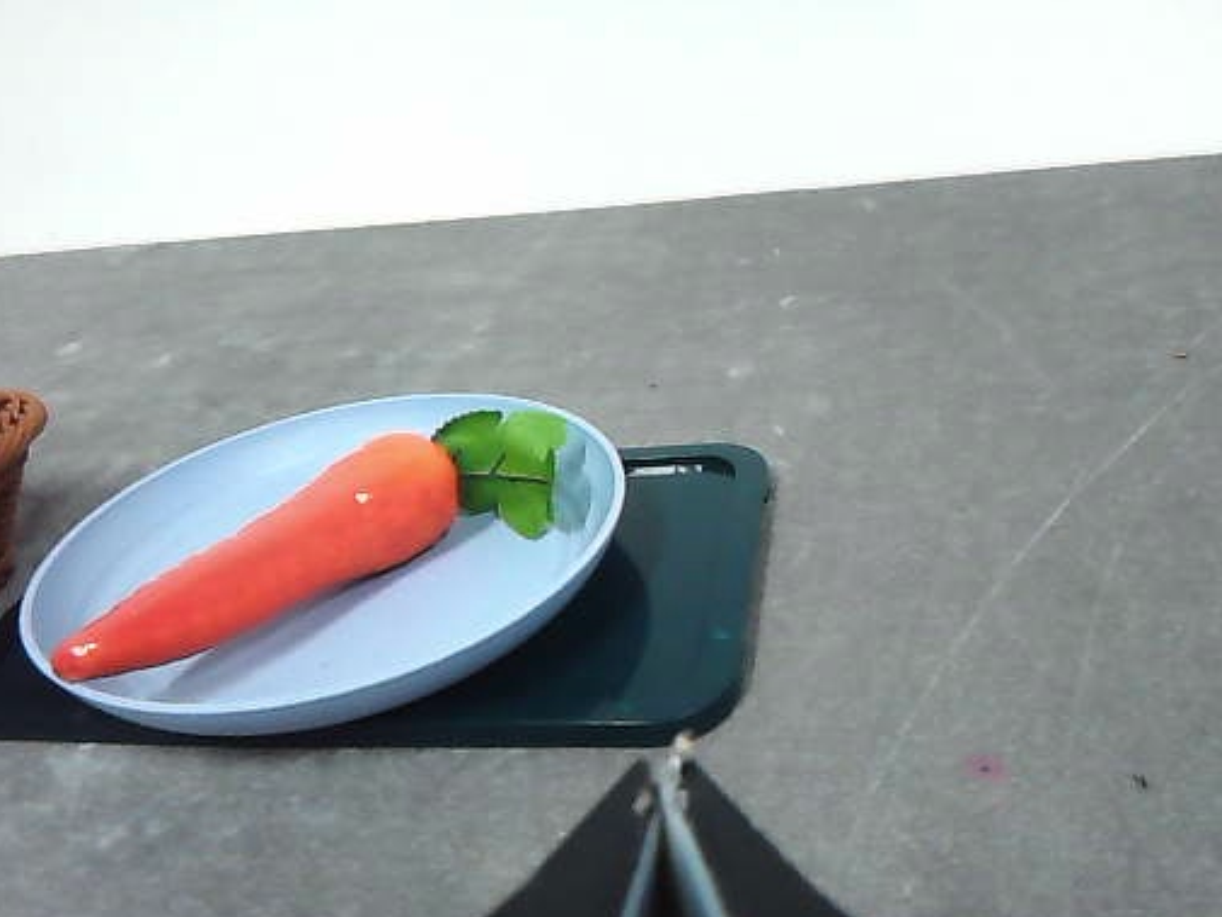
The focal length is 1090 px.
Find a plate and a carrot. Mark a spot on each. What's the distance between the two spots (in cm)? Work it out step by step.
Plate: pixel (398, 635), depth ≈ 35.3 cm
Carrot: pixel (388, 497), depth ≈ 36.0 cm
Gap across the image ≈ 4.6 cm
Depth gap = 36.0 − 35.3 = 0.7 cm
Distance = √(gap across the image² + depth gap²) = √(4.6² + 0.7²) = 4.7 cm
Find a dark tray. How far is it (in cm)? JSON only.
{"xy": [640, 664], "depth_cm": 33.0}
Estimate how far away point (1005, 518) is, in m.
0.376
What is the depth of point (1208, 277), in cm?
51.8
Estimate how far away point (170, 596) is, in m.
0.320
